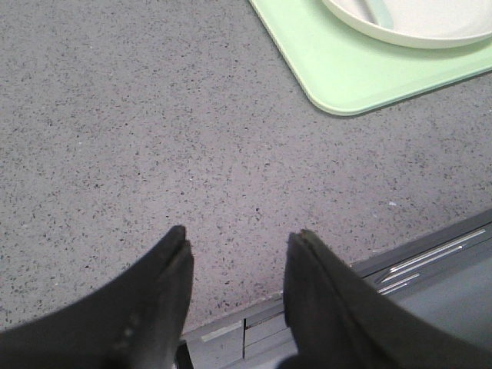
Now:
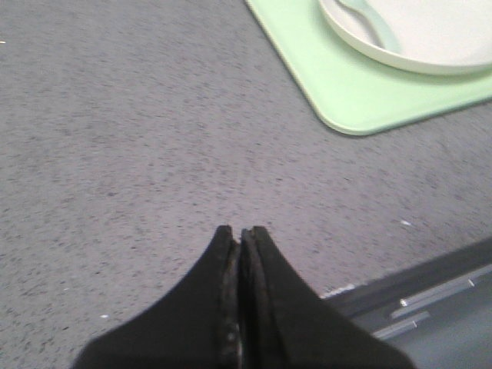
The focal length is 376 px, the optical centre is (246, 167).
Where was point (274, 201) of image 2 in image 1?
[262, 187]
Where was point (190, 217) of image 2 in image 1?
[177, 207]
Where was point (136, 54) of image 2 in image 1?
[118, 36]
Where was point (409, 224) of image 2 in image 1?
[396, 204]
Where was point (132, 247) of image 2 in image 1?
[120, 239]
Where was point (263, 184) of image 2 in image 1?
[250, 170]
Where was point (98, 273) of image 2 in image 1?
[86, 267]
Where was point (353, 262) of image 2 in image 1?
[340, 246]
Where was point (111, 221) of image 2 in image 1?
[99, 213]
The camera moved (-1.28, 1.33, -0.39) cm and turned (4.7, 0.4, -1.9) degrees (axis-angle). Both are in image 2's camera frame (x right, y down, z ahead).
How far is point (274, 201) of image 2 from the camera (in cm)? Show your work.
In image 1: (262, 187)
Lens distortion: small
Corrected for the turn = (262, 187) rotated by (-4.7, -0.4, 1.9) degrees = (258, 219)
Shift in y = 219 − 201 = 18 px
Pixels from centre = 219 − 167 = 52 px
Depth = (focal length × move down − pixels from centre × move ahead) / shift = (376 × 1.33 − 52 × (-0.39)) / 18 = (500.08 − (-20.28)) / 18 = 520.36 / 18 = 28.9 cm
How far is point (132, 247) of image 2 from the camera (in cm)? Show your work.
In image 1: (120, 239)
Lens distortion: small
Corrected for the turn = (120, 239) rotated by (-4.7, -0.4, 1.9) degrees = (112, 267)
Shift in x = 112 − 132 = -20 px
Pixels from centre = 112 − 246 = -134 px
Depth = (focal length × move right − pixels from centre × move ahead) / shift = (376 × (-1.28) − (-134) × (-0.39)) / (-20) = (-481.28 − 52.26) / (-20) = -533.54 / (-20) = 26.7 cm
